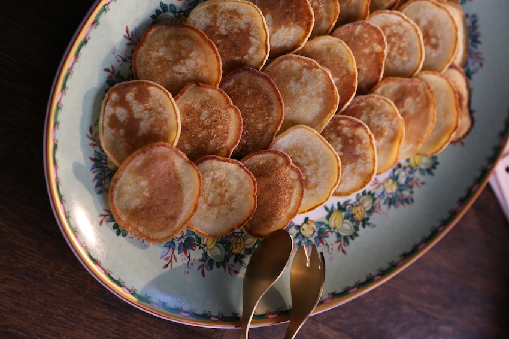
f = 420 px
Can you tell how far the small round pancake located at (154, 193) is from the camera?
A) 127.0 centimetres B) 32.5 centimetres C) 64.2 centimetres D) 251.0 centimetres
B
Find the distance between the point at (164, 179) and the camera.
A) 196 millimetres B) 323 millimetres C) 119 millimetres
B
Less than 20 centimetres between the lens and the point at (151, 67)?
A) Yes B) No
B
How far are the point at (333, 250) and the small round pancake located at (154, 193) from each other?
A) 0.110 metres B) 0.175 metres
B
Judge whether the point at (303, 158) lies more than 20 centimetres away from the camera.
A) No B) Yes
B
